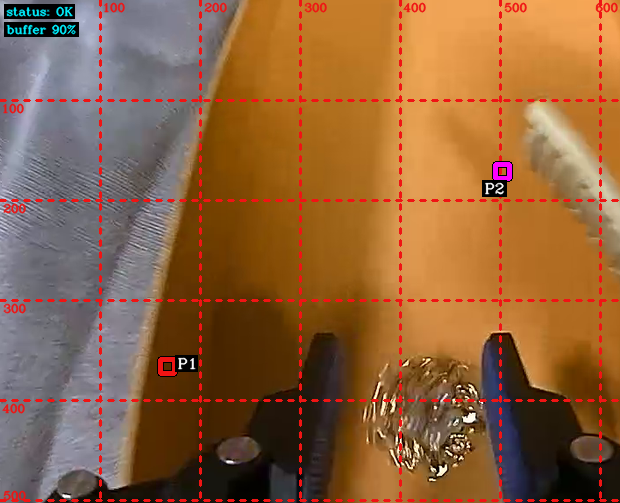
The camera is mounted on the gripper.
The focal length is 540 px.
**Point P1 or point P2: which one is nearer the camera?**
That would be point P1.

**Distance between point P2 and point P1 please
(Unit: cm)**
Roughly 13.9 centimetres in a straight line.

